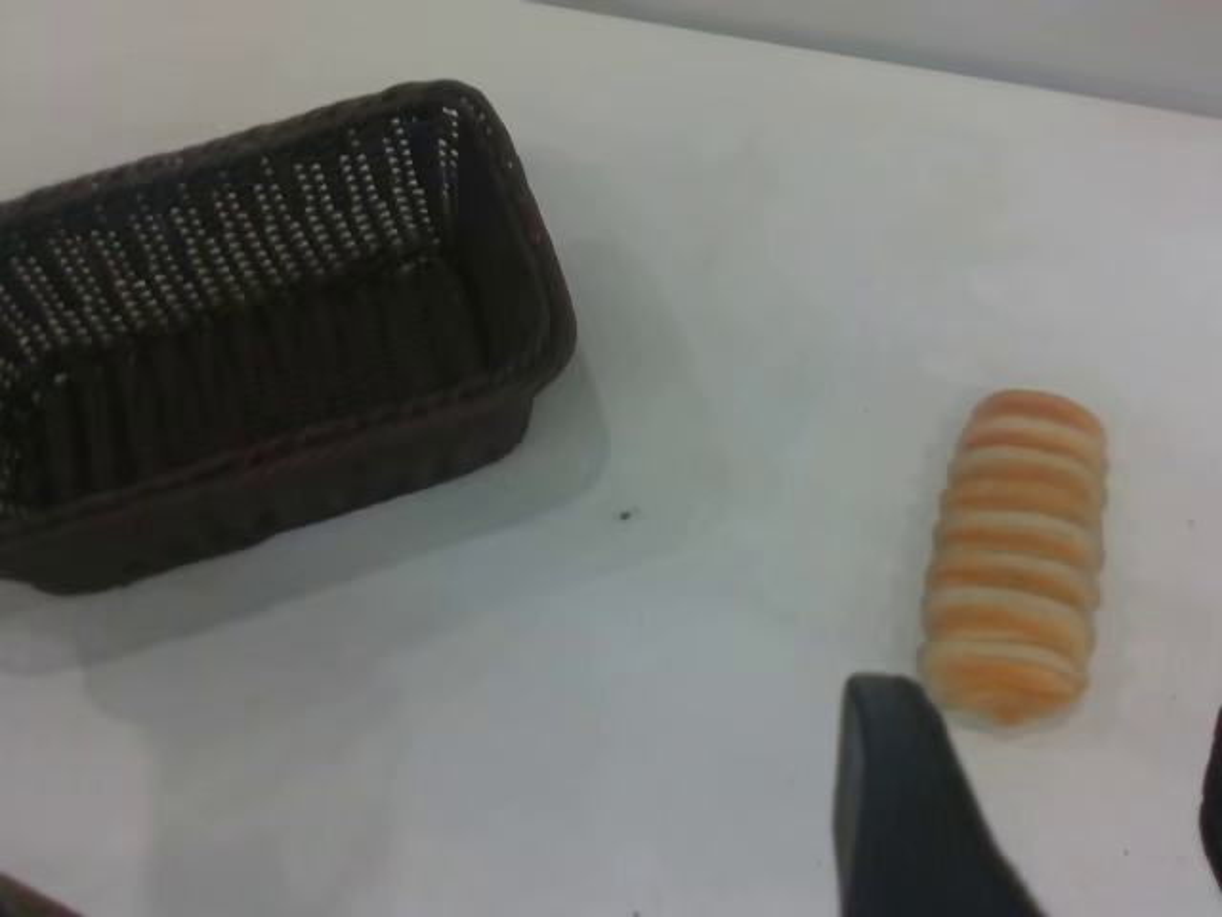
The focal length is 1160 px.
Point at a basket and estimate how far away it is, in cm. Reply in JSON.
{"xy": [268, 323], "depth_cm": 58.9}
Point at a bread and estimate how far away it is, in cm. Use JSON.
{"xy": [1011, 556], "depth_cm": 44.5}
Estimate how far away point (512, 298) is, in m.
0.507
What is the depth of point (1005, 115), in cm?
62.9
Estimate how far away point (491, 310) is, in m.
0.542
